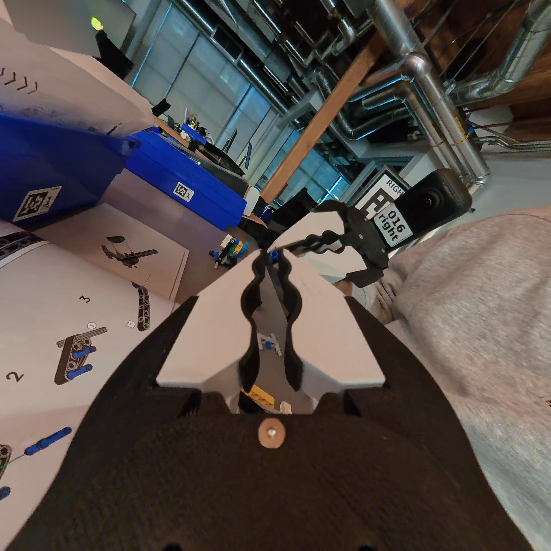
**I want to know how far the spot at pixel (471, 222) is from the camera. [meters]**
0.335

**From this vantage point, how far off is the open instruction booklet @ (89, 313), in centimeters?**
14.3

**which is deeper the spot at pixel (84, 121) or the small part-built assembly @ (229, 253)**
small part-built assembly @ (229, 253)

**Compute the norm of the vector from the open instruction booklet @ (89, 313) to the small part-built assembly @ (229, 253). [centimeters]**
27.5

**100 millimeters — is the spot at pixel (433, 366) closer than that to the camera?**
no

